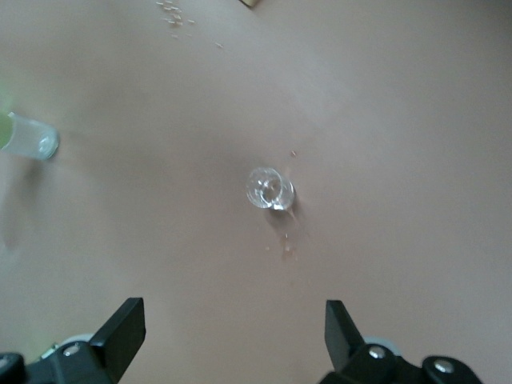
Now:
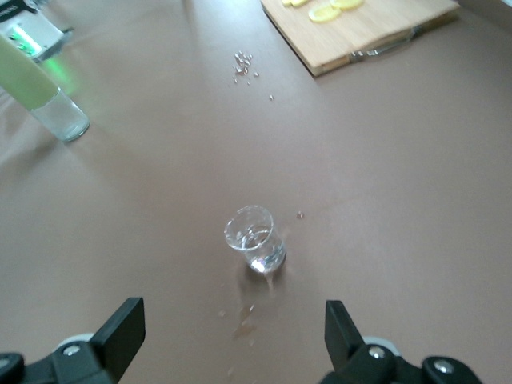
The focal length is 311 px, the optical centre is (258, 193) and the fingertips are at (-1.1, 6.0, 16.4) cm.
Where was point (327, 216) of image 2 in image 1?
[315, 146]
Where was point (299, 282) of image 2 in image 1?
[314, 206]
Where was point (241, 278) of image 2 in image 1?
[269, 218]
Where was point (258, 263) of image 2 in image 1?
[278, 205]
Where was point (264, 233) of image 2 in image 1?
[274, 180]
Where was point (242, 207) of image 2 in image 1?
[250, 170]
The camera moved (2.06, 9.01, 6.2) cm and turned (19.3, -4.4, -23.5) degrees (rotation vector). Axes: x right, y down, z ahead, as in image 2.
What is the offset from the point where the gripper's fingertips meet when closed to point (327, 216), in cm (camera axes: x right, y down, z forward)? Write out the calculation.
Match in image 1: (315, 146)
Lens distortion: small
With the camera's turn undone = (315, 146) rotated by (-19.3, 4.4, 23.5) degrees = (334, 282)
Shift in y = 282 − 216 = 66 px
Pixels from centre = 282 − 193 = 89 px
Depth = (focal length × move down − pixels from centre × move ahead) ÷ shift = (311 × 9.01 − 89 × 6.2) ÷ 66 = (2802.11 − 551.8) ÷ 66 = 2250.31 ÷ 66 = 34.1 cm
Right of the camera = (x − centre x) × depth ÷ focal length = (327 − 258) × 34.1 ÷ 311 = 7.6 cm
Down from the camera = (y − centre y) × depth ÷ focal length = (216 − 193) × 34.1 ÷ 311 = 2.5 cm
From the fingertips = (right, down, depth) − fingertips = (7.6, 2.5, 34.1) − (-1.1, 6.0, 16.4) = (8.7, -3.5, 17.7) cm
Would the fingertips close on that exact spot? no
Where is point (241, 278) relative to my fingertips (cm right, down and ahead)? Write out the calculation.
Match in image 1: (269, 218)
Lens distortion: small
With the camera's turn undone = (269, 218) rotated by (-19.3, 4.4, 23.5) degrees = (260, 336)
Shift in y = 336 − 278 = 58 px
Pixels from centre = 336 − 193 = 143 px
Depth = (focal length × move down − pixels from centre × move ahead) ÷ shift = (311 × 9.01 − 143 × 6.2) ÷ 58 = (2802.11 − 886.6) ÷ 58 = 1915.51 ÷ 58 = 33.0 cm
Right of the camera = (x − centre x) × depth ÷ focal length = (241 − 258) × 33.0 ÷ 311 = -1.8 cm
Down from the camera = (y − centre y) × depth ÷ focal length = (278 − 193) × 33.0 ÷ 311 = 9.0 cm
From the fingertips = (right, down, depth) − fingertips = (-1.8, 9.0, 33.0) − (-1.1, 6.0, 16.4) = (-0.7, 3.0, 16.6) cm
Would the fingertips close on that exact spot? no
